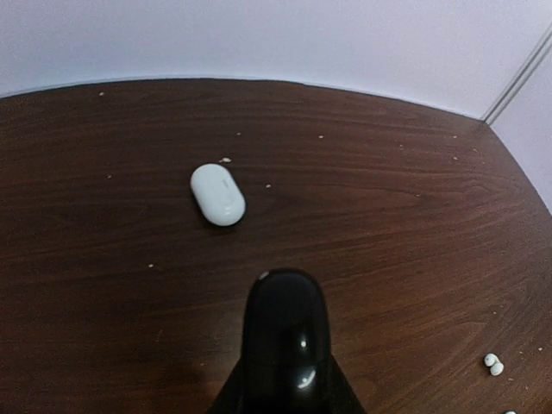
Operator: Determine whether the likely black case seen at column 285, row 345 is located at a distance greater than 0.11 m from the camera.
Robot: no
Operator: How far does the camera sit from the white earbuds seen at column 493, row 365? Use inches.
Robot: 9.4 in
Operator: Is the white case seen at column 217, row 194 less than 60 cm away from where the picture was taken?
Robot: yes
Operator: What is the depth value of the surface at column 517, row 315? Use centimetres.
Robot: 30.0 cm
